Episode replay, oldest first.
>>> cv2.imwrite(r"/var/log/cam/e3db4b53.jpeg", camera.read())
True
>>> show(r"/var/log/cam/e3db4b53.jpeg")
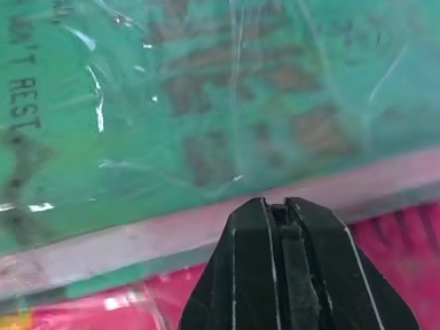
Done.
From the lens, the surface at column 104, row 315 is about 11 centimetres away.
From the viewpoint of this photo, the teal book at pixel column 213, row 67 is 12 centimetres away.
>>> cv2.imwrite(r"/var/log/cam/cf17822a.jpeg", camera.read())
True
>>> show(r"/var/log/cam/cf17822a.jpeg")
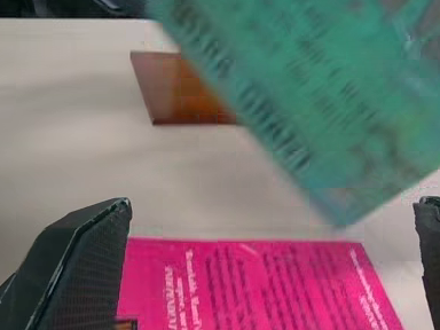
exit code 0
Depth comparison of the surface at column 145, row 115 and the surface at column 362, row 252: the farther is the surface at column 145, row 115.
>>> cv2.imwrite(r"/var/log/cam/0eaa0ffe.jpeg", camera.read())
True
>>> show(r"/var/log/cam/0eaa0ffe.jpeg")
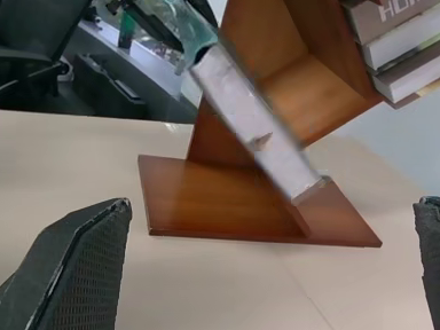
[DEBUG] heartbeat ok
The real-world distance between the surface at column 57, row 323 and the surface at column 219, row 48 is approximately 34 centimetres.
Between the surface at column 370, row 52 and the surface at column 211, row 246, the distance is 24 centimetres.
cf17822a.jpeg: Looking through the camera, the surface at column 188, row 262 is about 29 centimetres away.
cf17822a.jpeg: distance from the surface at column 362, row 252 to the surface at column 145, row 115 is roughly 24 centimetres
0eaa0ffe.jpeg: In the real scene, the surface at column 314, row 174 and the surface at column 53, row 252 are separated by 37 centimetres, point to point.
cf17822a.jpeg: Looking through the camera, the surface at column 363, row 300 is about 29 centimetres away.
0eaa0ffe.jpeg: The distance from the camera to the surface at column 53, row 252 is 7 centimetres.
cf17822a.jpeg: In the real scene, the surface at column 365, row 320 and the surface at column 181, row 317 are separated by 11 centimetres, point to point.
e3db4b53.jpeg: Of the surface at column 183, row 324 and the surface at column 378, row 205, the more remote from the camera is the surface at column 378, row 205.
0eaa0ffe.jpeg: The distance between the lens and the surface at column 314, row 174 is 42 centimetres.
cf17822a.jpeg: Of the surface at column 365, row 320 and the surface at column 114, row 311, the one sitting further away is the surface at column 365, row 320.
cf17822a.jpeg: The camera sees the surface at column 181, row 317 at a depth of 26 centimetres.
